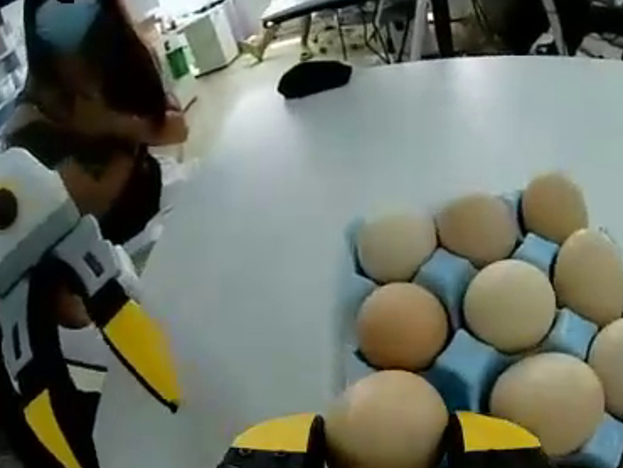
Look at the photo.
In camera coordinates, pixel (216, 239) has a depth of 0.292 metres.
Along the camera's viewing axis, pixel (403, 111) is 0.348 metres out.
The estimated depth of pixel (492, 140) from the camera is 0.275 metres.
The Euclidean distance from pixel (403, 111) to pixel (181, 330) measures 0.294 metres.
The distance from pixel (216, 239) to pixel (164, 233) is 0.075 metres.
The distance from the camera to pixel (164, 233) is 0.328 metres.
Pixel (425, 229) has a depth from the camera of 0.167 metres.
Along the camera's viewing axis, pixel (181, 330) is 0.236 metres out.
